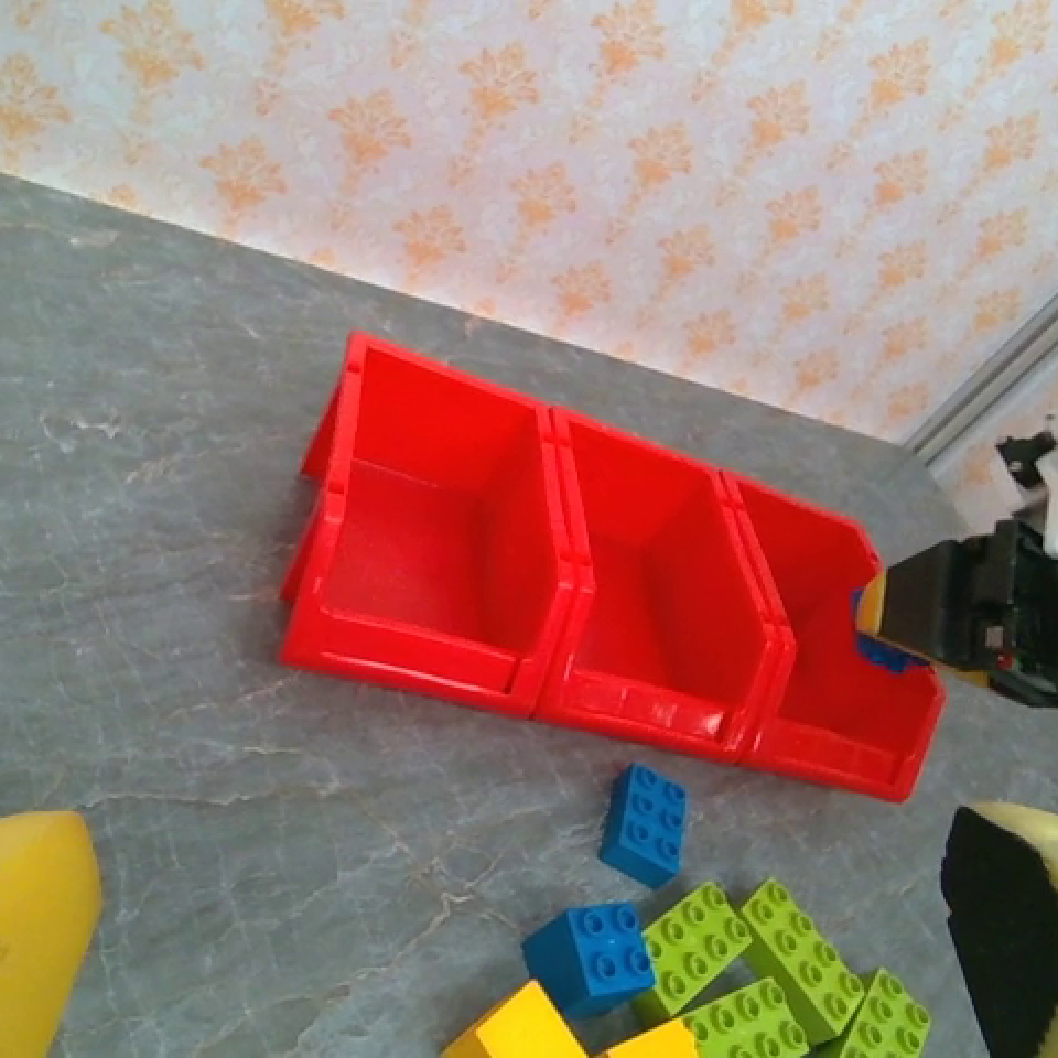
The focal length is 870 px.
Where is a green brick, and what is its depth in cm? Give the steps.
Position in the image: (697, 937)
Edge pixels: (652, 923), (706, 981)
Apparent size = sqrt((706 - 652)^2 + (981 - 923)^2) = 79 px
Actual size: about 3.2 cm
Depth = focal length * actual size / apparent size = 870 * 3.2 / 79 = 35.2 cm
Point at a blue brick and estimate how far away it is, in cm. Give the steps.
Position in the image: (589, 959)
Edge pixels: (535, 978), (644, 942)
Apparent size = sqrt((644 - 535)^2 + (978 - 942)^2) = 115 px
Actual size: about 4.5 cm
Depth = focal length * actual size / apparent size = 870 * 4.5 / 115 = 34.0 cm
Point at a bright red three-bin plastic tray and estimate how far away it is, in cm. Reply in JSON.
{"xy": [510, 556], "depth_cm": 46.5}
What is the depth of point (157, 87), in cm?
54.9
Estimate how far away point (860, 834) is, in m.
0.50
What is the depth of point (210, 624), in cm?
39.1
